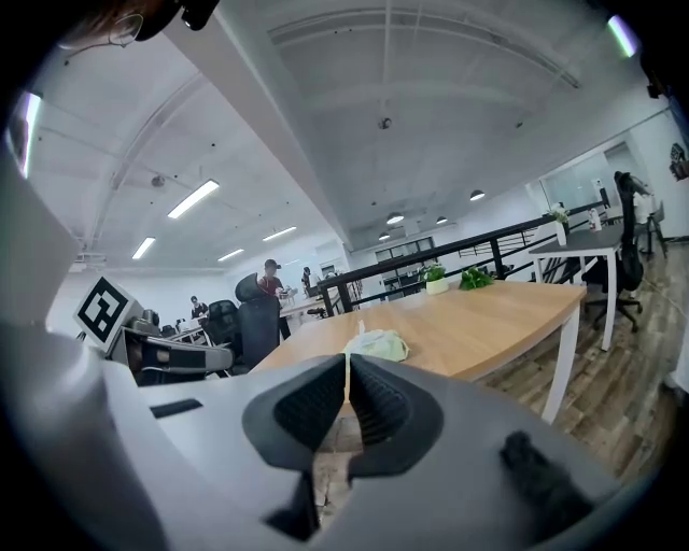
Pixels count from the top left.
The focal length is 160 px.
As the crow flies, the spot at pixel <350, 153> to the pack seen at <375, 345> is 388 cm.
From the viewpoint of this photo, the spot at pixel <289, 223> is 557 cm away.
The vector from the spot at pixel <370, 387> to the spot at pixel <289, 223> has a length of 619 cm.
